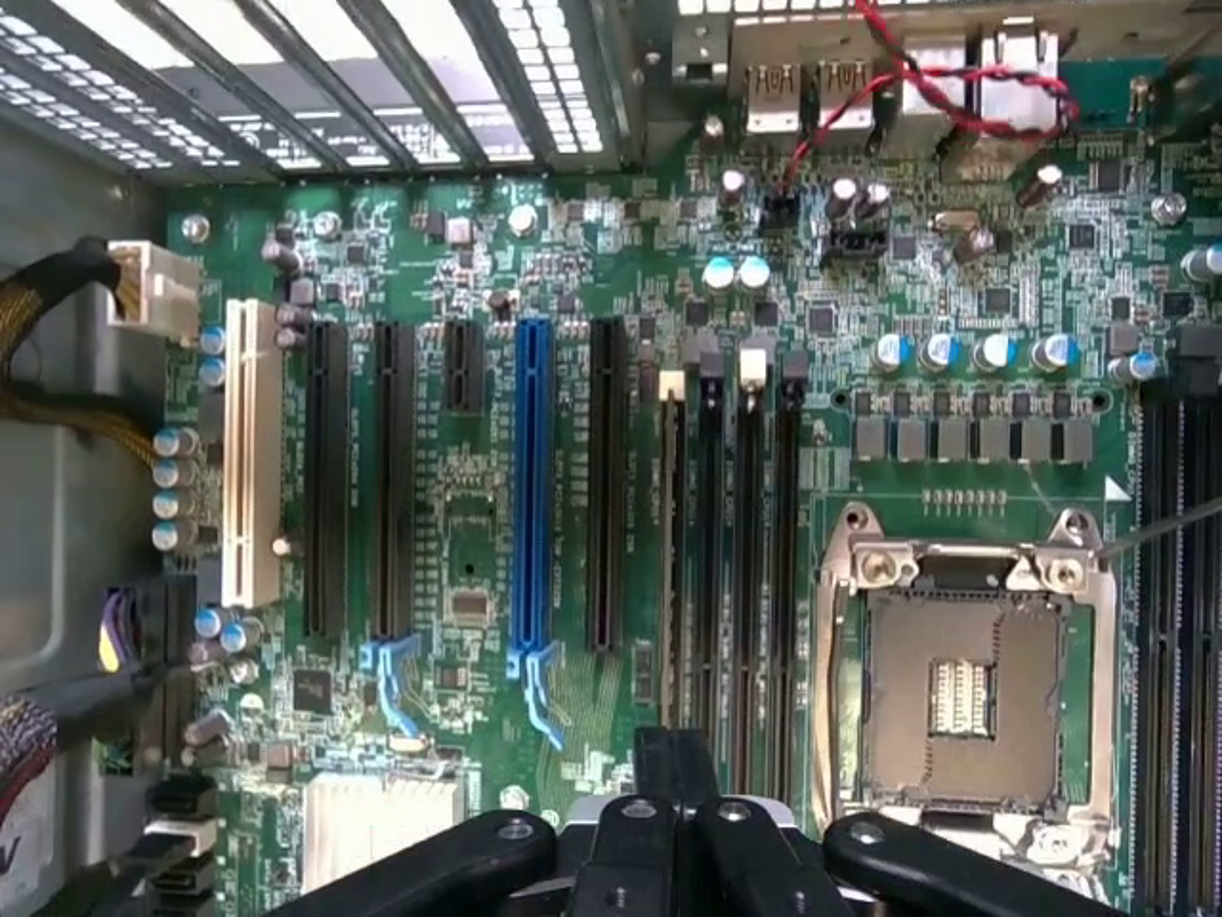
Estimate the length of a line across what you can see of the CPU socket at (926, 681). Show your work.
Actual span ≈ 7.9 cm
Edge pixels: (812, 678), (1115, 686)
Apparent span = √((1115 - 812)² + (686 - 678)²) = 303 px
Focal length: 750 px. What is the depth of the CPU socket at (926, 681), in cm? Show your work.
Depth = focal length · actual span / apparent span = 750 · 7.9 / 303 = 19.6 cm
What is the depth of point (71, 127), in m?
0.186
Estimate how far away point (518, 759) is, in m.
0.215
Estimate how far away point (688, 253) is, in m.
0.209
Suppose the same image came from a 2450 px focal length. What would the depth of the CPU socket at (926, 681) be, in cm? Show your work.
Depth = focal length · actual span / apparent span = 2450 · 7.9 / 303 = 63.9 cm
